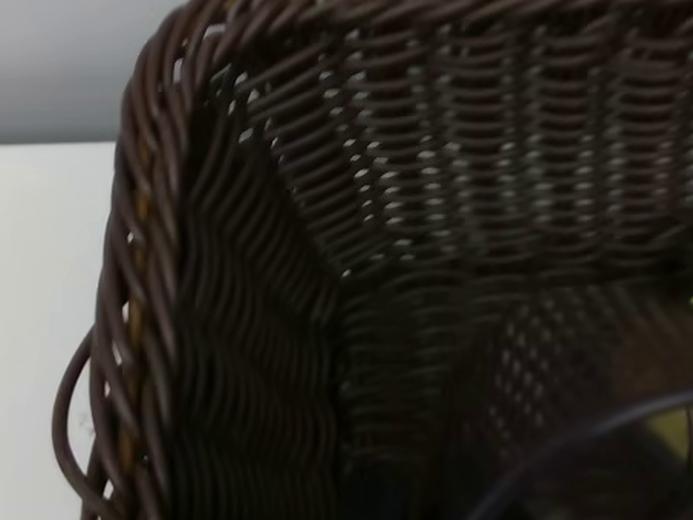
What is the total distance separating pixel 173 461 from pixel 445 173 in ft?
0.366

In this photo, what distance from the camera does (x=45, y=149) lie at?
298mm

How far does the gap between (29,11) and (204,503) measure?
18.4cm

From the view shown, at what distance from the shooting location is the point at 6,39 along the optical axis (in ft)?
1.016

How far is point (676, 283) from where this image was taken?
25.6 centimetres

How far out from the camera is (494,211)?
256 millimetres

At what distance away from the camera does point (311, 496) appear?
230mm

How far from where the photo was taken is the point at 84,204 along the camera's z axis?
0.289m

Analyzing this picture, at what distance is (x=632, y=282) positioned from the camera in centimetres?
26.0

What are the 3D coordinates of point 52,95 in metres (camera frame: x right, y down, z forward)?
(-0.102, -0.057, 0.330)

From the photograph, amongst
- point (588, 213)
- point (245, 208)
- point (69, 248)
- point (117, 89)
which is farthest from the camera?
point (117, 89)

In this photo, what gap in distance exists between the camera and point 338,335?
0.257m

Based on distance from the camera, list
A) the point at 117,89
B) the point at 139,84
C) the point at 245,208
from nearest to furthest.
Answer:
the point at 139,84, the point at 245,208, the point at 117,89

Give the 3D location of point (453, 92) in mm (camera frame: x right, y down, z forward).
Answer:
(26, -40, 223)

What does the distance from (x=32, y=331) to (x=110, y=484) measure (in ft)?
0.390

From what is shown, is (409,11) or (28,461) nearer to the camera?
(409,11)

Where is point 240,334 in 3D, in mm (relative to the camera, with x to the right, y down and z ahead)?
(-24, 17, 211)

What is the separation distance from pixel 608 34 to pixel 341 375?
111mm

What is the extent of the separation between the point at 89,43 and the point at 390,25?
5.53 inches

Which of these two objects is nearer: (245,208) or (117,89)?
(245,208)

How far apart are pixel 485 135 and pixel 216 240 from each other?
76mm

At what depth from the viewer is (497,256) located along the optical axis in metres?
0.265

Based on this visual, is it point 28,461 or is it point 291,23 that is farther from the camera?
point 28,461
